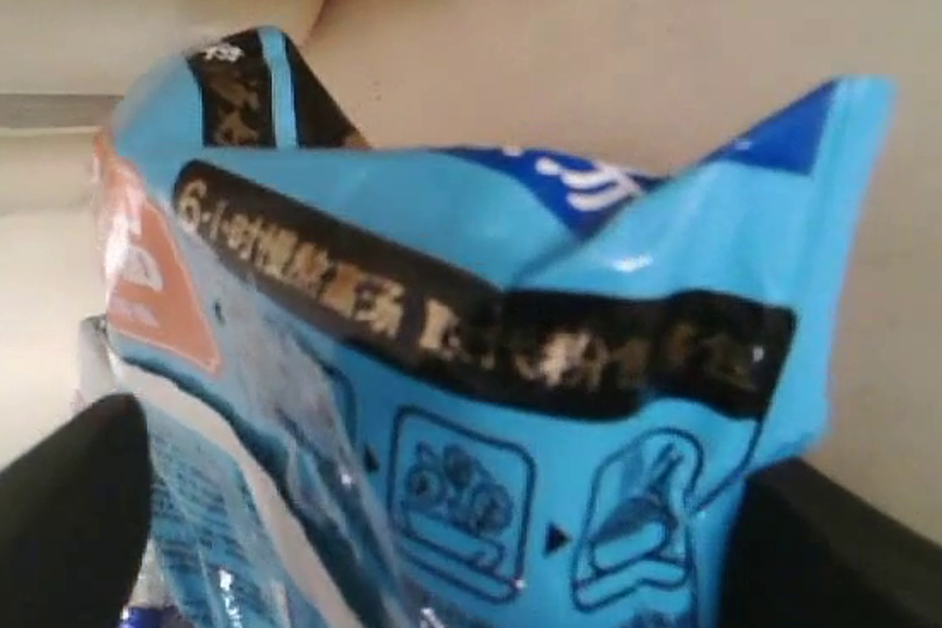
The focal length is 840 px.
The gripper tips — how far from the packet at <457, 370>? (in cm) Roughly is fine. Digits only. 5
